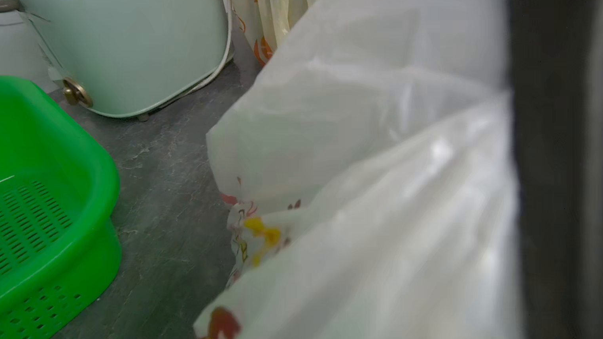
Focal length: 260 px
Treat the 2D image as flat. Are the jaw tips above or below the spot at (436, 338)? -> Above
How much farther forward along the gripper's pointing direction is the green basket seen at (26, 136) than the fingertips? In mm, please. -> 194mm
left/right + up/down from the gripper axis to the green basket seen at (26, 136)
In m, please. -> 0.331m left and 0.030m down
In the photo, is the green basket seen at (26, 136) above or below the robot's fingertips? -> Above
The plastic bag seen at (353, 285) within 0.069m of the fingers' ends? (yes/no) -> Yes
